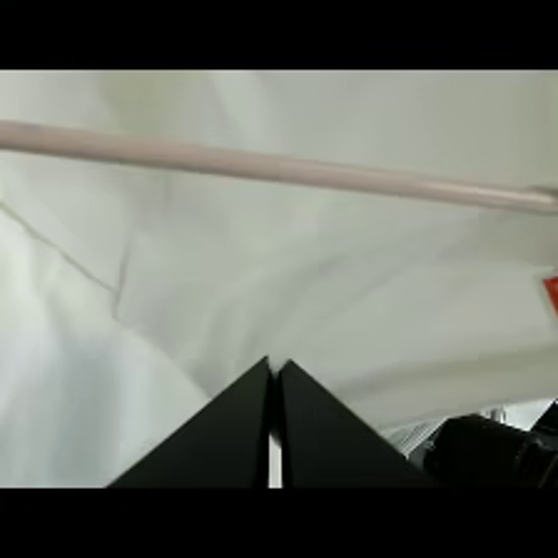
Q1. What's the camera depth reading for the surface at 489,422? Measure in millimeters. Leave out the unit.
A1. 520

Q2. Which is farther away in this picture, the surface at 16,115 or the surface at 105,352?
A2. surface at 105,352

Q3. What distance is there between the surface at 38,282 and the surface at 489,422? Measure in millimeters. Leave out the unit.
A3. 424

Q4. Is the gap between the camera and the surface at 83,374 smaller than 600 millimetres?
A4. Yes.

Q5. What's the depth to the surface at 38,282? Measure in millimeters. Leave out the unit.
A5. 228

Q6. The surface at 51,457 is less than 610 millimetres from camera, true?
A6. Yes.

Q7. I need the actual distance from the surface at 83,374 to the surface at 51,457, not the on-screen one. Measure in millimeters. Leave out the unit.
A7. 36

